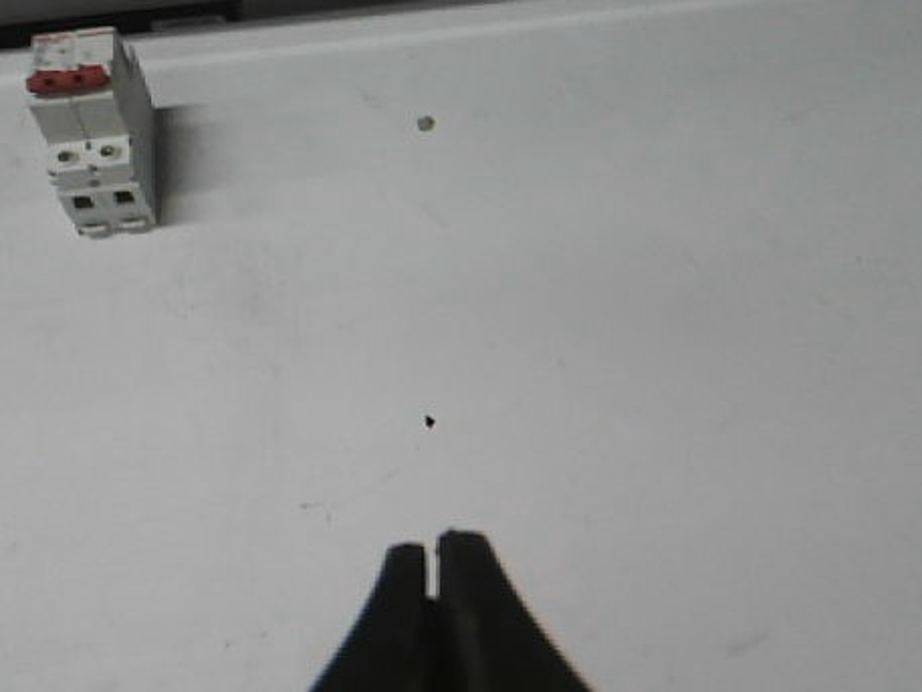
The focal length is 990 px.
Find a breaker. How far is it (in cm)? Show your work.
Pixel: (87, 95)
Edges: (80, 31), (108, 234)
Apparent size = sqrt((108 - 80)^2 + (234 - 31)^2) = 205 px
True size: about 8.7 cm
Distance from the camera = focal length * true size / apparent size = 990 * 8.7 / 205 = 42.0 cm
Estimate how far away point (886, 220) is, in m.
0.448
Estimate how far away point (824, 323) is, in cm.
41.7
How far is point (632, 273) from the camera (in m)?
0.435
